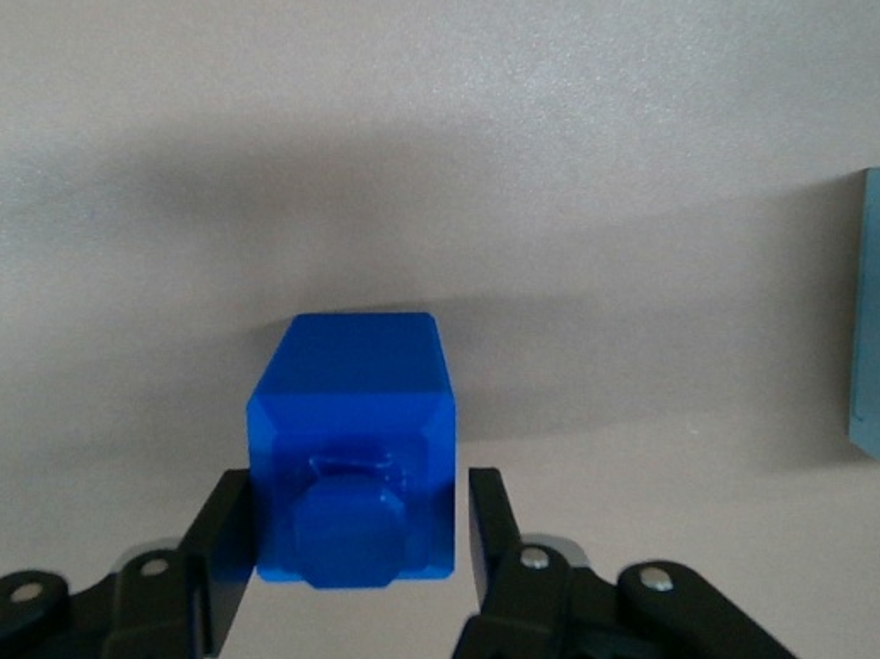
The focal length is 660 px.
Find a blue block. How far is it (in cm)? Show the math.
Pixel: (350, 411)
Opposite edges: (249, 452), (455, 448)
Apparent span = √((455 - 249)² + (452 - 448)²) = 206 px
Real span ≈ 4.4 cm
Distance from the camera = focal length · real span / apparent span = 660 · 4.4 / 206 = 14.1 cm
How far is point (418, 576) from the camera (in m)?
0.141
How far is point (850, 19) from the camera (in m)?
0.193
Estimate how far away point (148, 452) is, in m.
0.218
